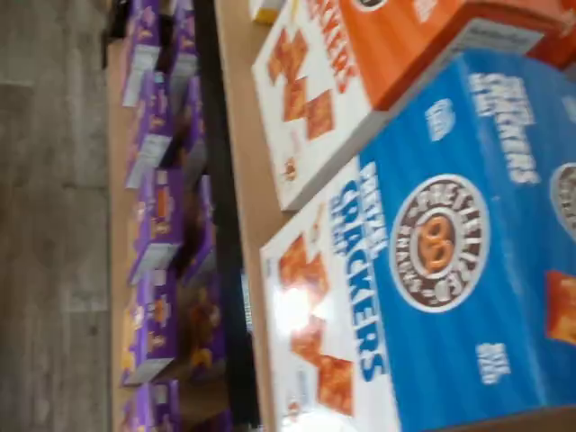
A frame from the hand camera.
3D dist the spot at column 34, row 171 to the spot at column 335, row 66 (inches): 37.0
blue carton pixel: column 432, row 270
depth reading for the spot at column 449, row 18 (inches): 10.2
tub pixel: Not visible
